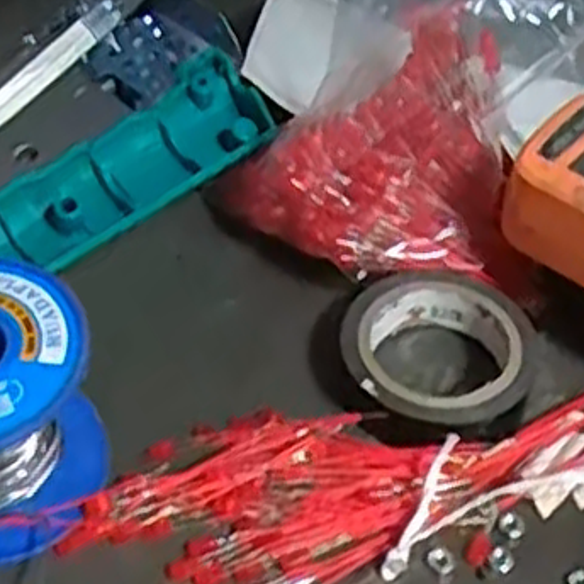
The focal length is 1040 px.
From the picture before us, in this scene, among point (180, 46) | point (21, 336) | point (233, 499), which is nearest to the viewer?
point (21, 336)

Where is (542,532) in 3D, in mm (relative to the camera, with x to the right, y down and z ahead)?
(73, 70, 311)

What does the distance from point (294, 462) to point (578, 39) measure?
6.50 inches

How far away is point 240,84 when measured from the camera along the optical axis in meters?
0.396

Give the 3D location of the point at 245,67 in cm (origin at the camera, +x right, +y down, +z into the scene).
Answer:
(-1.8, -8.8, 40.3)

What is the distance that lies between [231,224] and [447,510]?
141mm

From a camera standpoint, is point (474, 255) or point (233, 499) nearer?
point (233, 499)

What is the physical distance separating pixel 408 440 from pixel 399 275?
0.190 feet

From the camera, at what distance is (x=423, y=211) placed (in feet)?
1.160

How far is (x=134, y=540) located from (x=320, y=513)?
5.4cm

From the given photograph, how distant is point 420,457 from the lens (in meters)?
0.320

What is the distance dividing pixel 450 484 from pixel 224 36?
0.210 meters

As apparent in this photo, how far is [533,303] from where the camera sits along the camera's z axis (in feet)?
1.180

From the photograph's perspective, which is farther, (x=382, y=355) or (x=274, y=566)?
(x=382, y=355)

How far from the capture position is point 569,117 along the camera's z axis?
0.333 m

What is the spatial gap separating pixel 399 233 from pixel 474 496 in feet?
0.294

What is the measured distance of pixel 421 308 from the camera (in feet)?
1.167

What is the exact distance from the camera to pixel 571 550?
0.307m

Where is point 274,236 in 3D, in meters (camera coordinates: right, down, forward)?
(-0.006, -0.020, 0.376)

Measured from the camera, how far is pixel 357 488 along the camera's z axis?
0.315m

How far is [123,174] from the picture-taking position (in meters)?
0.370

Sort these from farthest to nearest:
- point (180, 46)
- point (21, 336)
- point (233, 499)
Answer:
point (180, 46) → point (233, 499) → point (21, 336)

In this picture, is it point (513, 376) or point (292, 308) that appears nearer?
point (513, 376)
